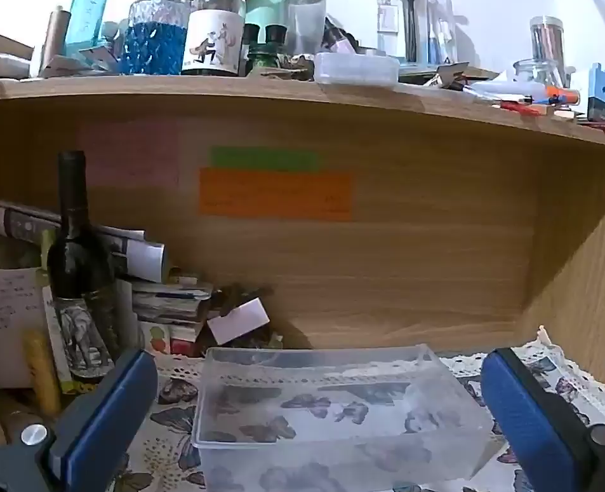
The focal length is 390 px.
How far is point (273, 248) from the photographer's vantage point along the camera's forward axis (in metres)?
0.53

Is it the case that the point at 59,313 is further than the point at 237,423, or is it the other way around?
the point at 237,423

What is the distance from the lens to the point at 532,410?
73 mm

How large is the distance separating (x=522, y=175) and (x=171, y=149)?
519mm

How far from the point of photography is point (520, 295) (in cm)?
58.5

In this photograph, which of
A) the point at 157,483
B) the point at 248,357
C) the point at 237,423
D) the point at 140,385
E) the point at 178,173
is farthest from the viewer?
the point at 178,173

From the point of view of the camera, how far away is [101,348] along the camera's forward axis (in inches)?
13.27

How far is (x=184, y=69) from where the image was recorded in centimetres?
29.9

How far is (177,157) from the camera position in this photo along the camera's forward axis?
0.49 m

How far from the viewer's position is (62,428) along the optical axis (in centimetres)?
6.5

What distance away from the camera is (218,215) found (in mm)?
509

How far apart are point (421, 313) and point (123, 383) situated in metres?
0.54

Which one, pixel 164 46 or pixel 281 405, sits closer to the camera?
pixel 164 46

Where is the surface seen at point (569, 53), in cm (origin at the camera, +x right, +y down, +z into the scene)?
(44.7, -32.5, 48.5)

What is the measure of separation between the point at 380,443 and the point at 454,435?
6.9 cm

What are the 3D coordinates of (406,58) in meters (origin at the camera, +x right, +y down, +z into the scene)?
(0.130, -0.238, 0.442)

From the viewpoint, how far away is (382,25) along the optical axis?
0.43m

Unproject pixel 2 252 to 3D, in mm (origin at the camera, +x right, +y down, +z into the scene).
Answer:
(-364, 10, 369)

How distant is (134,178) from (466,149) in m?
0.47

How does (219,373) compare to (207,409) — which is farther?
(219,373)

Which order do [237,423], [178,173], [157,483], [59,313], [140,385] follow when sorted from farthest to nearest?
[178,173] > [237,423] > [59,313] > [157,483] > [140,385]

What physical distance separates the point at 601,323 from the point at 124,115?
69.2 centimetres

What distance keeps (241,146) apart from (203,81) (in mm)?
222
